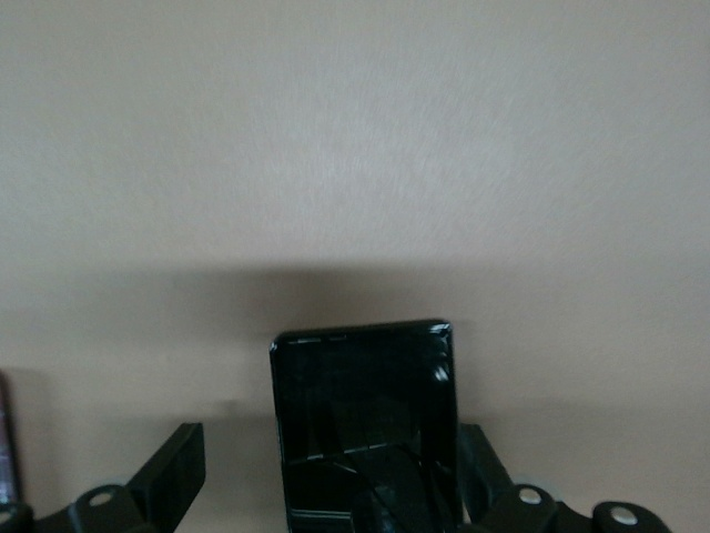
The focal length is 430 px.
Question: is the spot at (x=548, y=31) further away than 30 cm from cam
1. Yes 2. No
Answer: 2.

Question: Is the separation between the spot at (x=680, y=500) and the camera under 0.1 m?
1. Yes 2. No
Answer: 2.

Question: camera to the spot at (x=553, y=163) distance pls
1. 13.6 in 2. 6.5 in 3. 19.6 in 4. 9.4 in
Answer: 2.

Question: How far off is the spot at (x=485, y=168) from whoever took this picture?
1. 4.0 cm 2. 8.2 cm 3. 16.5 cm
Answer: 3.

